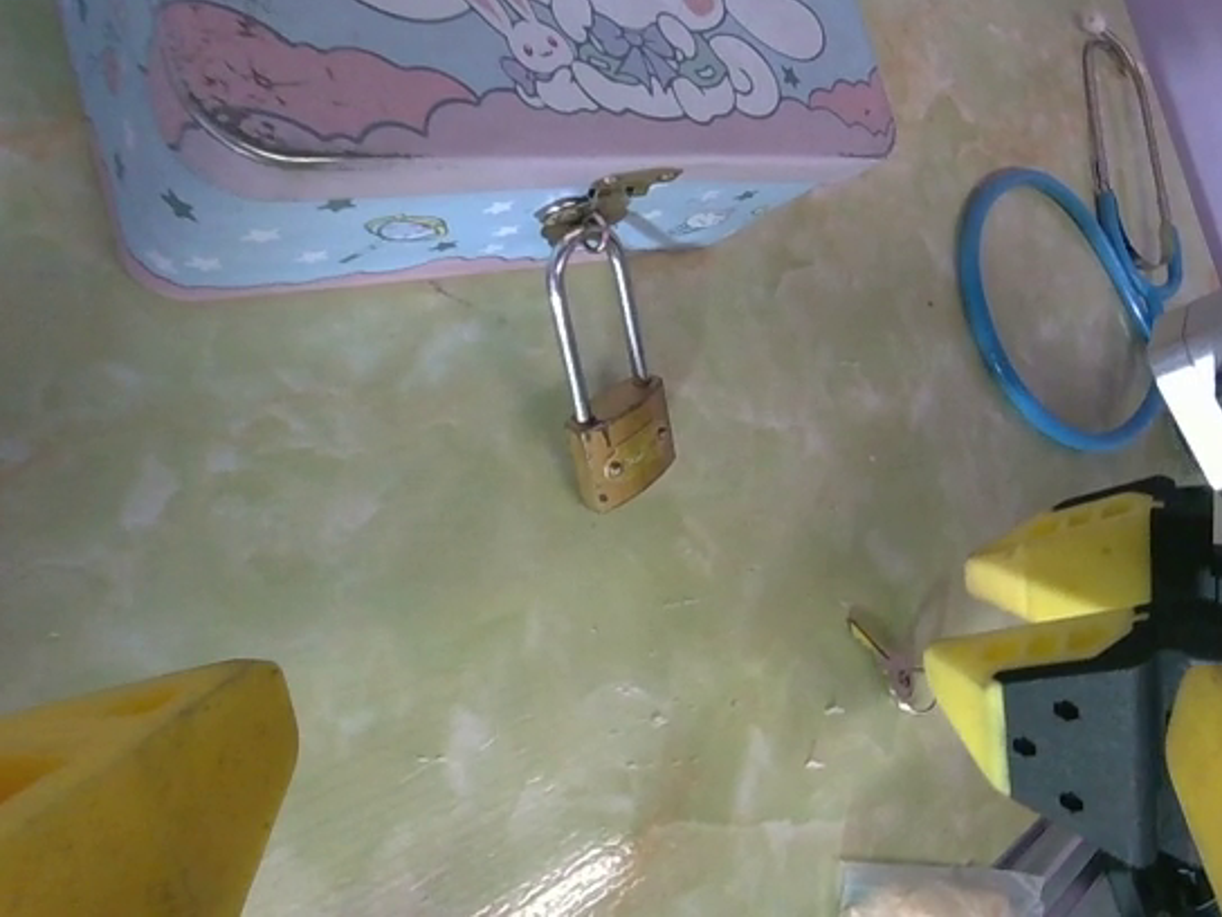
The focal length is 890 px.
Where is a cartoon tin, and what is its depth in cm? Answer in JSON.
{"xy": [452, 21], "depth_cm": 15.5}
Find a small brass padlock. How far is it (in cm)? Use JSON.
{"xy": [618, 448], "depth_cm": 22.3}
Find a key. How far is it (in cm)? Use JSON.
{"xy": [888, 659], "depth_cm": 29.3}
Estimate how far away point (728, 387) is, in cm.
27.8
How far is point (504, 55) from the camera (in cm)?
16.1
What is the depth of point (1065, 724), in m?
0.211
